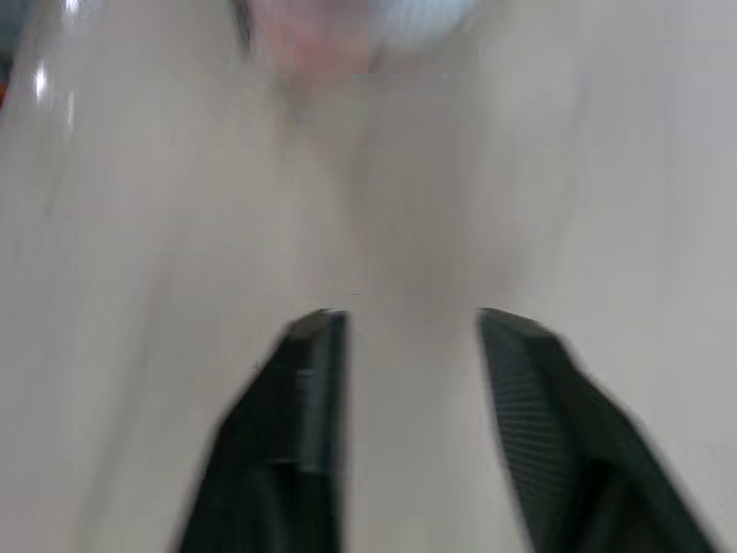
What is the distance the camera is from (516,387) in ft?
0.255

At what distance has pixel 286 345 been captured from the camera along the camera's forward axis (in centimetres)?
7.6

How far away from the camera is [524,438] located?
0.074m

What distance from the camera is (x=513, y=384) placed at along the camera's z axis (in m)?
0.080

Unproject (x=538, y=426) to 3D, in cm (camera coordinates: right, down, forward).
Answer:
(2.6, 2.3, 6.9)

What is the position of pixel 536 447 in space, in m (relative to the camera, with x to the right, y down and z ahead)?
(0.026, 0.026, 0.069)

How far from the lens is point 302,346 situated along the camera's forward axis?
7.5 centimetres

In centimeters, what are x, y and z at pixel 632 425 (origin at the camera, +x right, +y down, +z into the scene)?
(3.8, 2.1, 6.3)

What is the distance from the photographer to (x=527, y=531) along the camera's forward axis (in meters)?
0.072

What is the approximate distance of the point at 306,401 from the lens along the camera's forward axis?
0.065 metres

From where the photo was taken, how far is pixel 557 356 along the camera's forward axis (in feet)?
0.238

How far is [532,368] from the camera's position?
2.82 inches
